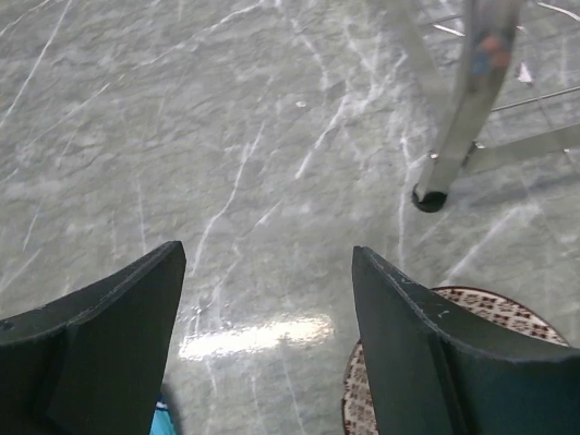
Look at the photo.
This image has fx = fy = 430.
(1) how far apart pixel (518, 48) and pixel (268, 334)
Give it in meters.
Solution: 0.298 meters
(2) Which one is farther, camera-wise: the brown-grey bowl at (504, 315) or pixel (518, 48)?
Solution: pixel (518, 48)
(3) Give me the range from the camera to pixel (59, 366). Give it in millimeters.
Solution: 69 millimeters
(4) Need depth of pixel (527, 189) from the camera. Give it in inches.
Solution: 11.8 inches
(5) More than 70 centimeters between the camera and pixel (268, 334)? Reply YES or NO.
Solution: NO
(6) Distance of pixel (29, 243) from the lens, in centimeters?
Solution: 32.6 centimeters
